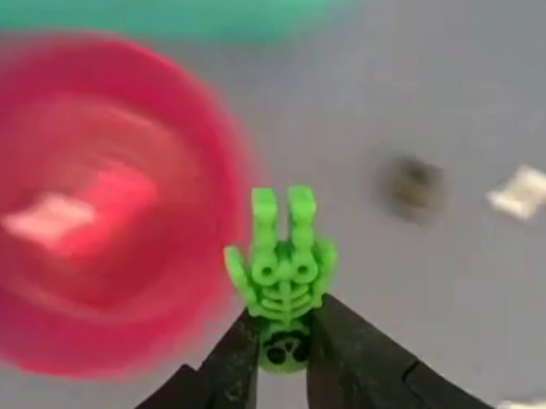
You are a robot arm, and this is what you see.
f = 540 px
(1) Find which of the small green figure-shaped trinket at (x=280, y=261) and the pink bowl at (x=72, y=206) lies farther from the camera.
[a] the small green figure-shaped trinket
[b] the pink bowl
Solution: [b] the pink bowl
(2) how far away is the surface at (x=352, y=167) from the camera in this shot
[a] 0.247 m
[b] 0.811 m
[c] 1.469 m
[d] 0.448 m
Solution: [a] 0.247 m
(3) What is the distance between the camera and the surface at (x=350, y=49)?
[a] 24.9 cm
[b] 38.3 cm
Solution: [a] 24.9 cm
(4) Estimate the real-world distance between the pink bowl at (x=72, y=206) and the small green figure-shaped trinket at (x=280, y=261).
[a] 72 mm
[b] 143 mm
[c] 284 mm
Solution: [b] 143 mm
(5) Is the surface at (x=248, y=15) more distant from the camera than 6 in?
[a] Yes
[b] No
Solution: [a] Yes
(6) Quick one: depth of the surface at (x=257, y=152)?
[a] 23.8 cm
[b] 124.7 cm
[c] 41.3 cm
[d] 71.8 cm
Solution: [a] 23.8 cm
